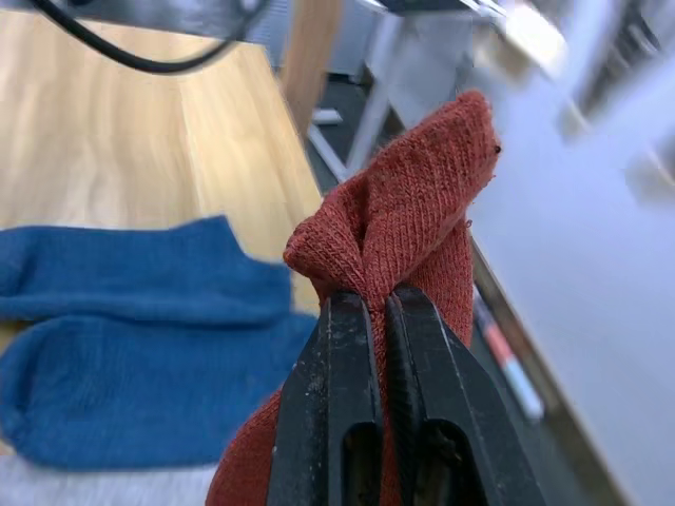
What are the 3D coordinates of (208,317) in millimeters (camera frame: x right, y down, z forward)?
(-78, 40, 247)

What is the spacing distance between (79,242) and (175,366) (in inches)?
4.14

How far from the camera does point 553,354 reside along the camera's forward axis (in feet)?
3.22

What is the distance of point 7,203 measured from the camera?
10.66 inches

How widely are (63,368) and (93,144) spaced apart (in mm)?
197

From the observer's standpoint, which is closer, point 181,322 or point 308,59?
point 181,322

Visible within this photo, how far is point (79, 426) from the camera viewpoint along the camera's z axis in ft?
0.64

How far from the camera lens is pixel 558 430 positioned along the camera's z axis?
96.3 cm

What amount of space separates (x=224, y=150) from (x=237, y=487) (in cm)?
32.0

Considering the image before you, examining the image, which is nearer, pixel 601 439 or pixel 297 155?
pixel 297 155

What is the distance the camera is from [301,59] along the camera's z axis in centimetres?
43.6

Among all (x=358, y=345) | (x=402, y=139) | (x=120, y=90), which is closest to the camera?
(x=358, y=345)

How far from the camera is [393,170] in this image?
0.10 metres

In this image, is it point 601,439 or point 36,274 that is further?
point 601,439

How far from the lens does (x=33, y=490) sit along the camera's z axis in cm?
17.8

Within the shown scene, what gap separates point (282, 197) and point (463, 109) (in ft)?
0.87

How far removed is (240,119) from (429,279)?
13.72 inches

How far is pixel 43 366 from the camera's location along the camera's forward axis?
20.0 cm

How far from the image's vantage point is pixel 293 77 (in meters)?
0.45

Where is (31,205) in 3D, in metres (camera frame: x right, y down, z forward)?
(-0.207, -0.031, 0.275)

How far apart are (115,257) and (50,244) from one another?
0.04 m

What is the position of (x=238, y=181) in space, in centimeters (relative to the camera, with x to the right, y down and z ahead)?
(-8.3, -5.7, 34.6)

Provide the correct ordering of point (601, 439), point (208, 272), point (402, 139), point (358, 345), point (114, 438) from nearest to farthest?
point (358, 345) < point (402, 139) < point (114, 438) < point (208, 272) < point (601, 439)
